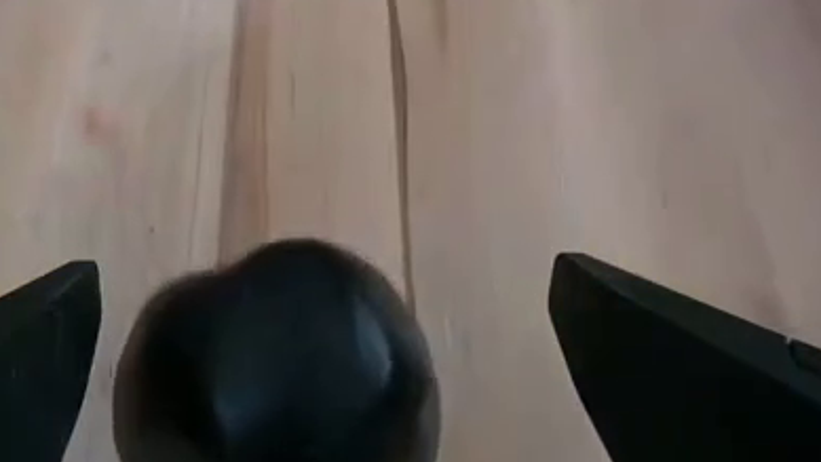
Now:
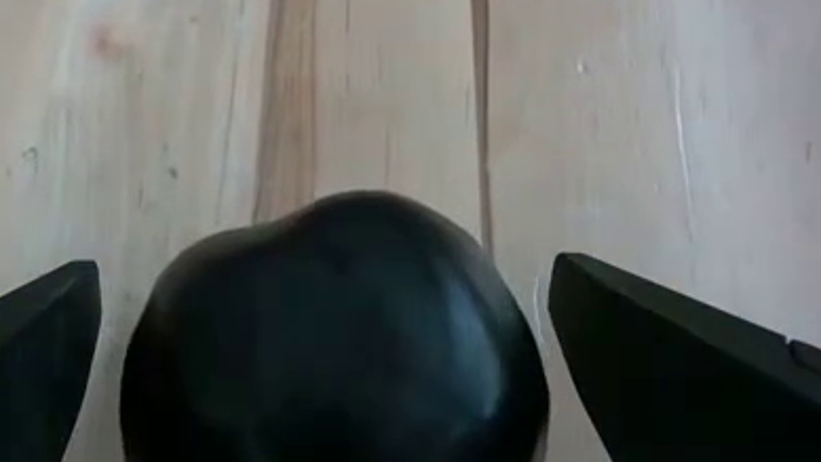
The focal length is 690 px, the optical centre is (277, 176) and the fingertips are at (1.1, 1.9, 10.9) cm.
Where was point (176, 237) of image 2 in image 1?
[155, 278]
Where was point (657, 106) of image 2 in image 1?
[541, 159]
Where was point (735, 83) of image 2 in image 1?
[602, 139]
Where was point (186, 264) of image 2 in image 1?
[160, 298]
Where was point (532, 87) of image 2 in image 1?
[442, 147]
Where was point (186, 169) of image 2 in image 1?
[162, 225]
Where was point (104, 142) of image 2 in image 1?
[94, 203]
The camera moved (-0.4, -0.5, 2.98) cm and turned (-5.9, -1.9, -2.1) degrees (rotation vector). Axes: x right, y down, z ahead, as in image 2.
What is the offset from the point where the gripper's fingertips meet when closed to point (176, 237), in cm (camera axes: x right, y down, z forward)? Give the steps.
Same point in image 1: (155, 278)
Lens distortion: small
With the camera's turn undone = (155, 278) rotated by (5.9, 1.9, 2.1) degrees = (177, 202)
Shift in y = 202 - 237 = -35 px
Pixels from centre = 202 - 176 = 26 px
Depth = (focal length * move down - pixels from centre * move ahead) / shift = (690 * (-0.5) - 26 * 2.98) / (-35) = (-345 - 77.48) / (-35) = -422.48 / (-35) = 12.1 cm
Right of the camera = (x - centre x) * depth / focal length = (176 - 277) * 12.1 / 690 = -1.8 cm
Down from the camera = (y - centre y) * depth / focal length = (237 - 176) * 12.1 / 690 = 1.1 cm
From the fingertips = (right, down, depth) - fingertips = (-1.8, 1.1, 12.1) - (1.1, 1.9, 10.9) = (-2.9, -0.8, 1.2) cm
Would closing now pinch that exact spot? maybe
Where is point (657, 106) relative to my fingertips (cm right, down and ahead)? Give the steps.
Same point in image 1: (541, 159)
Lens distortion: small
With the camera's turn undone = (541, 159) rotated by (5.9, 1.9, 2.1) degrees = (571, 97)
Shift in x = 571 - 657 = -86 px
Pixels from centre = 571 - 277 = 294 px
Depth = (focal length * move right - pixels from centre * move ahead) / shift = (690 * (-0.4) - 294 * 2.98) / (-86) = (-276 - 876.12) / (-86) = -1152.12 / (-86) = 13.4 cm
Right of the camera = (x - centre x) * depth / focal length = (657 - 277) * 13.4 / 690 = 7.4 cm
Down from the camera = (y - centre y) * depth / focal length = (106 - 176) * 13.4 / 690 = -1.4 cm
From the fingertips = (right, down, depth) - fingertips = (7.4, -1.4, 13.4) - (1.1, 1.9, 10.9) = (6.3, -3.3, 2.5) cm
Would closing now pinch that exact spot? no
